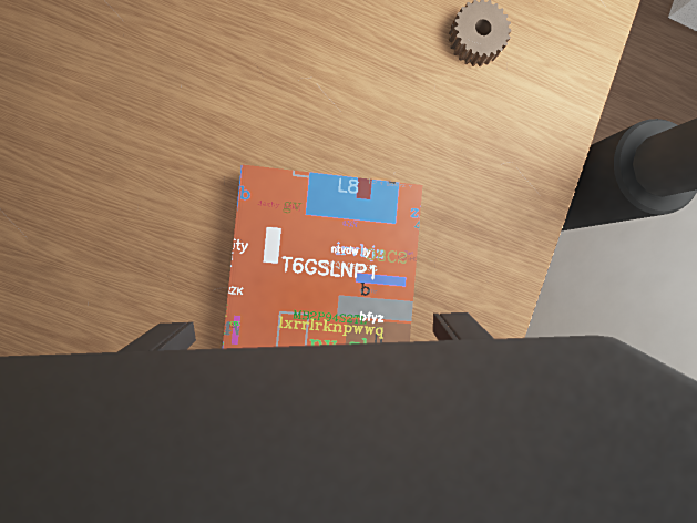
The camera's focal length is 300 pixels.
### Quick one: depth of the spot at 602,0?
29.6 centimeters

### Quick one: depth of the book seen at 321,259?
24.8 centimeters

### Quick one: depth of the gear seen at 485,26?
27.7 centimeters

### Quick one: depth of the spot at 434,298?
27.7 centimeters

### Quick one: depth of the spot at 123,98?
26.0 centimeters

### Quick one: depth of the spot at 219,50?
26.8 centimeters

